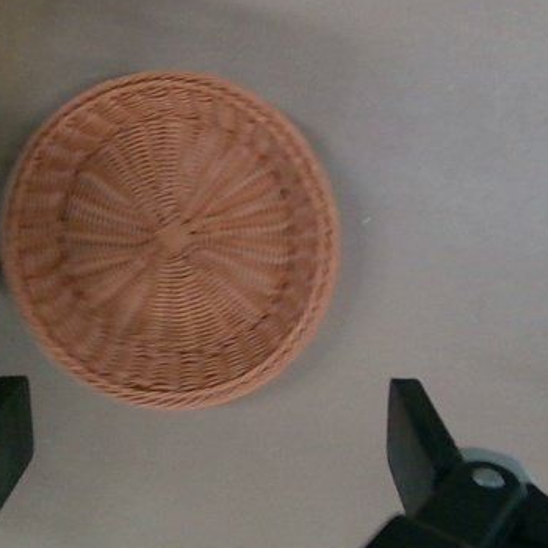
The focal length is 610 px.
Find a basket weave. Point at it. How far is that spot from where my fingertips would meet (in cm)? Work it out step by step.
Where the fingertips would meet: at (214, 387), depth ≈ 16.3 cm
Basket weave: at (169, 230), depth ≈ 55.5 cm
Forward = object depth - fingertip depth = 55.5 - 16.3 = 39.2 cm
Right of the fingertips ≈ -7.0 cm
Down from the fingertips ≈ -1.8 cm
Straight-line distance = √(forward² + right² + down²) = √(39.2² + (-7.0)² + (-1.8)²) = 39.9 cm
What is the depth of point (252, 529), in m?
0.593
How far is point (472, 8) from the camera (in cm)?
53.6
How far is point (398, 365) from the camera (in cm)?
56.8
